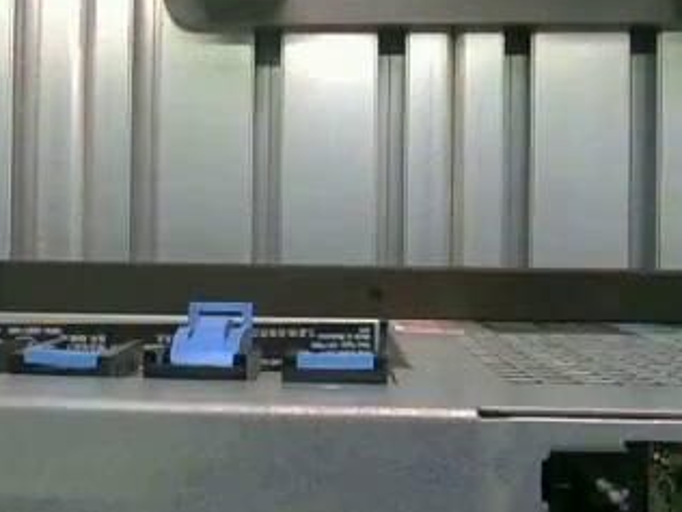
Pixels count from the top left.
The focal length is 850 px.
Operator: Find the depth of the surface at <383, 320>. (Unit: mm) Roughly is fine.
Robot: It's roughly 255 mm from the lens.
Operator: Work out how far the surface at <618, 456> is from the camera's viewpoint. (Unit: mm) Roughly is fine.
Robot: I'd estimate 103 mm.
Operator: Which one is closer up, the surface at <642, 132> or the surface at <270, 420>?
Robot: The closer one is the surface at <270, 420>.
Operator: what's the real distance the surface at <225, 22> to the surface at <618, 456>
(Unit: mm) Roughly is fine.
Robot: Approximately 206 mm.
Operator: Give the depth of the surface at <156, 7> relative to the camera. (Unit: mm) Roughly is fine.
Robot: I'd estimate 275 mm.
Operator: is the surface at <680, 16> further away than 100 mm from cam
Robot: yes
Operator: Measure the straight-line distance from the surface at <642, 132> to the surface at <383, 320>. (Unit: mm) Roughly is fine.
Robot: Straight line: 103 mm.
